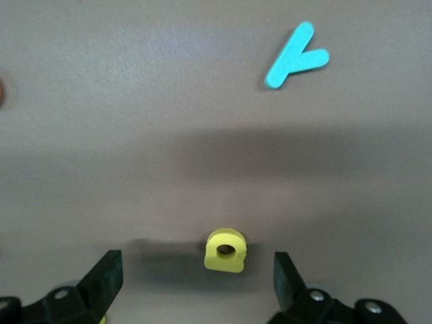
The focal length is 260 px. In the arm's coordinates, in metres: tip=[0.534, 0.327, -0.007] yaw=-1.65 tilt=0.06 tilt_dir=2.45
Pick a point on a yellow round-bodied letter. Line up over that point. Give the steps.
Yellow round-bodied letter: pixel (224, 250)
Spot straight below the gripper: (200, 257)
Gap right in the picture ~ 0.016 m
Gap up in the picture ~ 0.004 m
Picture right, in the arm's axes = (cos(yaw), sin(yaw)) = (cos(-1.65), sin(-1.65)) = (-0.079, -0.997)
Picture up, in the arm's axes = (-sin(yaw), cos(yaw)) = (0.997, -0.079)
Move = gap right * picture right + gap up * picture up = 0.016 * (-0.079, -0.997) + 0.004 * (0.997, -0.079) = (0.003, -0.016) m
Target = tip + move = (0.534, 0.327) + (0.003, -0.016) = (0.537, 0.311) m
Distance to move = sqrt(0.003**2 + (-0.016)**2) = 0.016 m
Lined up to begin with (within 0.02 m)? 0.016 < 0.02, so yes
